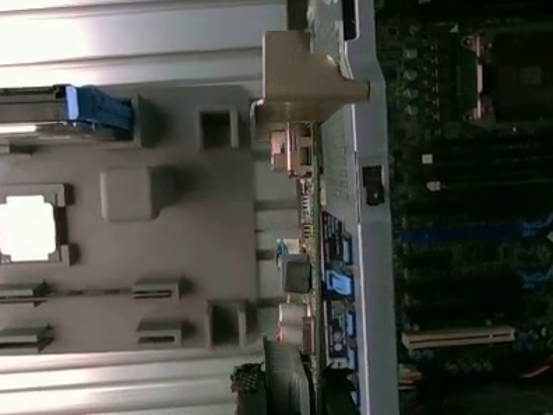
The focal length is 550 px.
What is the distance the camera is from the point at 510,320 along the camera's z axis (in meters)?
0.44

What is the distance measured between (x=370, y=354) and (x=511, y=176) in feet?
0.73

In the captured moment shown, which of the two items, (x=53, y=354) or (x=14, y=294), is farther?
(x=53, y=354)

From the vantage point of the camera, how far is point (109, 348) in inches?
17.15

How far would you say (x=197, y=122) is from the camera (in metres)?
0.39

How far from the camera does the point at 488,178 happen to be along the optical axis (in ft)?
1.40

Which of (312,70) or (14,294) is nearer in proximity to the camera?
(312,70)

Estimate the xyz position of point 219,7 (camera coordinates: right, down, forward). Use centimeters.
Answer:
(-4.4, -15.3, 42.7)

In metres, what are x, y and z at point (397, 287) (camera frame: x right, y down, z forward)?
(0.095, 0.063, 0.432)

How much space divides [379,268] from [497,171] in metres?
0.20

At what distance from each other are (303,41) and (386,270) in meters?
0.17

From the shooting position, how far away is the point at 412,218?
428mm

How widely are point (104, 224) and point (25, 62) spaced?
0.14m

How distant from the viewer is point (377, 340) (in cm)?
28.0

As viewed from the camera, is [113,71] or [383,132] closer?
[383,132]

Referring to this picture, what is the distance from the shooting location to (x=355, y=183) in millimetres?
276

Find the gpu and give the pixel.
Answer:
(299, 263)

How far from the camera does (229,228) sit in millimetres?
437
